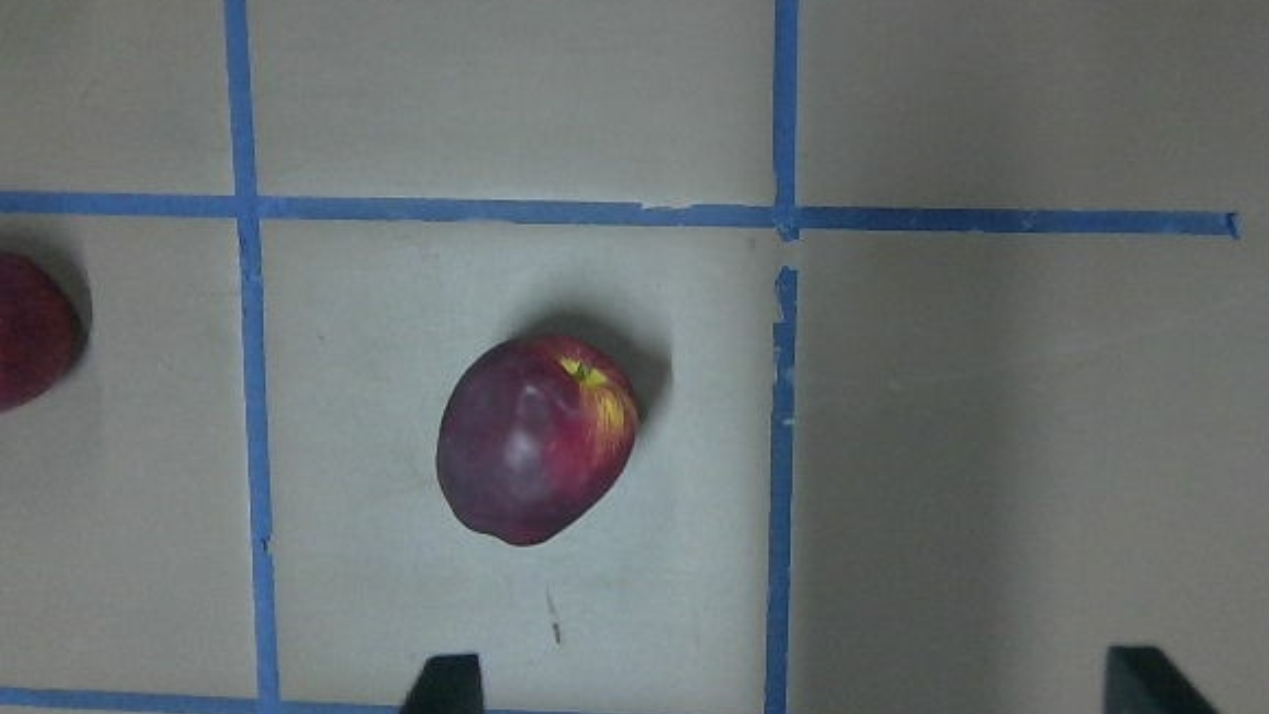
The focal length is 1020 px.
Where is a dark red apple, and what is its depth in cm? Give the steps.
Position in the image: (40, 339)
Endpoints: (40, 269), (40, 394)
Apparent size = 394 - 269 = 125 px
Actual size ~ 5.6 cm
Depth = focal length * actual size / apparent size = 1020 * 5.6 / 125 = 45.7 cm
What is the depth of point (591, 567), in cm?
47.2
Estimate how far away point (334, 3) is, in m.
0.440
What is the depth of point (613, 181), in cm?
44.6
